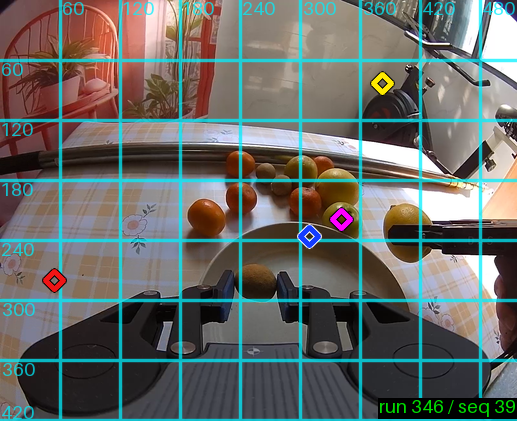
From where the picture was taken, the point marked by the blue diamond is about 25 cm away.
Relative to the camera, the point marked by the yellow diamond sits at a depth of 126 cm.
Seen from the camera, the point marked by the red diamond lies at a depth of 17 cm.
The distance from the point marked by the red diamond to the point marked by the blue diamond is 27 cm.
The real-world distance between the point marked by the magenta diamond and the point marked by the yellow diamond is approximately 156 cm.
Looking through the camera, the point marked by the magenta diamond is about 25 cm away.
